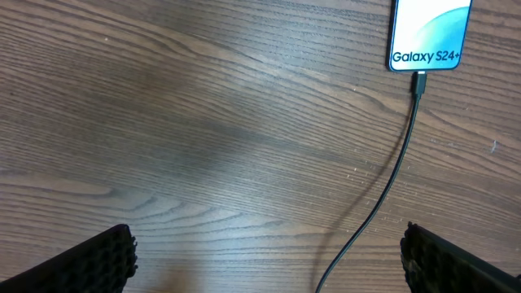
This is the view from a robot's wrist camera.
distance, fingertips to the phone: 265 millimeters
